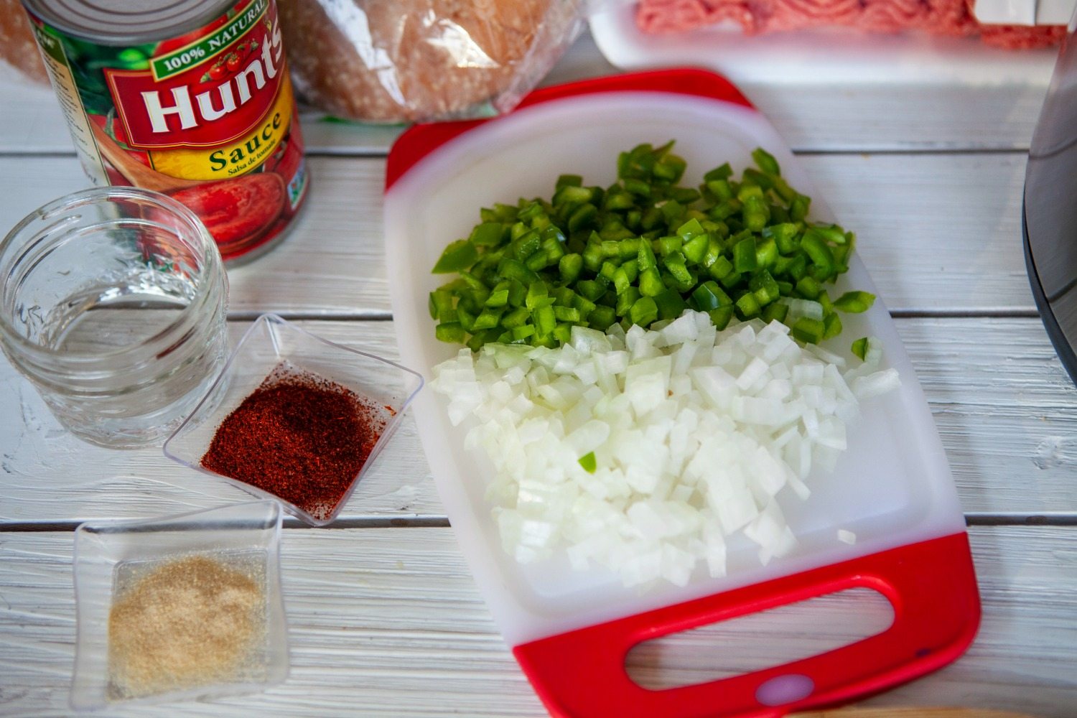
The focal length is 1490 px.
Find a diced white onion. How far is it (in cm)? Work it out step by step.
Location: (657, 438)
Opposite edges: (469, 448), (896, 386)
Span in the image = sqrt((896 - 469)^2 + (448 - 386)^2) = 431 px
True span ≈ 14.0 cm
Distance from the camera = focal length * true span / span in the image = 1490 * 14.0 / 431 = 48.4 cm
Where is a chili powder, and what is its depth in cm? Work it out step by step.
Location: (299, 438)
Opposite edges: (206, 451), (383, 429)
Span in the image = sqrt((383 - 206)^2 + (451 - 429)^2) = 178 px
True span ≈ 5.9 cm
Distance from the camera = focal length * true span / span in the image = 1490 * 5.9 / 178 = 49.4 cm
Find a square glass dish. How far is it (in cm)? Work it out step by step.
Location: (297, 360)
Opposite edges: (166, 441), (420, 375)
Span in the image = sqrt((420 - 166)^2 + (441 - 375)^2) = 262 px
True span ≈ 9.2 cm
Distance from the camera = focal length * true span / span in the image = 1490 * 9.2 / 262 = 52.3 cm
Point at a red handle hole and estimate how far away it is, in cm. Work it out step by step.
Location: (760, 640)
Opposite edges: (627, 670), (892, 608)
Span in the image = sqrt((892 - 627)^2 + (670 - 608)^2) = 272 px
True span ≈ 8.6 cm
Distance from the camera = focal length * true span / span in the image = 1490 * 8.6 / 272 = 47.1 cm
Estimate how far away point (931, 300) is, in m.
0.555
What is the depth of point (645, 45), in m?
0.620
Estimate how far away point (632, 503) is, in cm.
47.5
